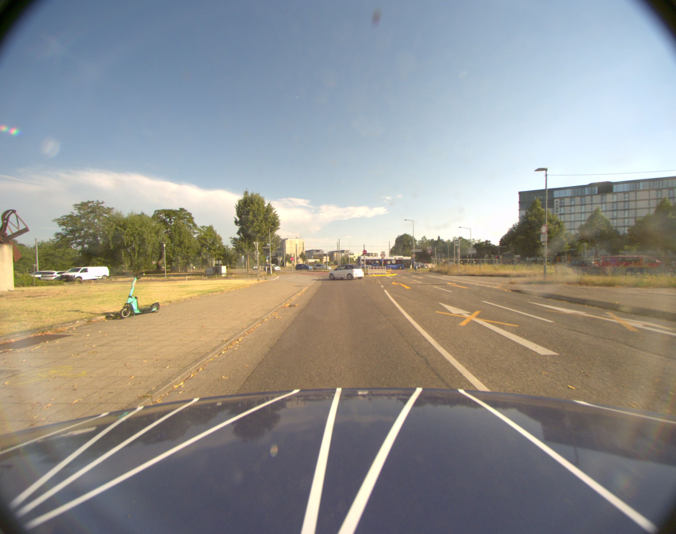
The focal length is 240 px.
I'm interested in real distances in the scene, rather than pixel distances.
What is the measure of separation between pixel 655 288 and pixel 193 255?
5268 centimetres

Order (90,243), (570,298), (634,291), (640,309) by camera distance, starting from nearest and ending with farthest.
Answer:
1. (640,309)
2. (570,298)
3. (634,291)
4. (90,243)

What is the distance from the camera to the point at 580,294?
392 inches

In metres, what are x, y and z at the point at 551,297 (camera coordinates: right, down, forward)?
(8.14, 1.07, 9.11)

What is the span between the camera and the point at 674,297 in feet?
30.0

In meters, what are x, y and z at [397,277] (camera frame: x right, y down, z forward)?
(6.03, 0.85, 24.55)

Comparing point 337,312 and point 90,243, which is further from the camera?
point 90,243

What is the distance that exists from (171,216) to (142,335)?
171 ft

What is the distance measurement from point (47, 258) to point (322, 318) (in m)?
97.5

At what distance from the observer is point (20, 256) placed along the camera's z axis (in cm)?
1323

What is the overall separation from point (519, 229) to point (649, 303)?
178 ft

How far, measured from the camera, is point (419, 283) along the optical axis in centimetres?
1741

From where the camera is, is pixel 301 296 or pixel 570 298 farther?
pixel 301 296

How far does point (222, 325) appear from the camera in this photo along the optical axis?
21.1 ft

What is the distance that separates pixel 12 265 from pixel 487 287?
26.5m

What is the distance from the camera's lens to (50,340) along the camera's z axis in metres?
5.09

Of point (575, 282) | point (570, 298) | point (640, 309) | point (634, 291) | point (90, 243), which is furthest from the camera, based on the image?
point (90, 243)

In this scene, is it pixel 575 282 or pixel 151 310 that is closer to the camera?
pixel 151 310

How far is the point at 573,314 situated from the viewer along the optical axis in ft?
22.8

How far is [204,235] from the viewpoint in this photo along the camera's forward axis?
53.3m

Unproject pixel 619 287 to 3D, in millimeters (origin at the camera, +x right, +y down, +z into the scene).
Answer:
(14676, 953, 12440)

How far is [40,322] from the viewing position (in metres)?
6.14

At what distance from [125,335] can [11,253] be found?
14.6 m
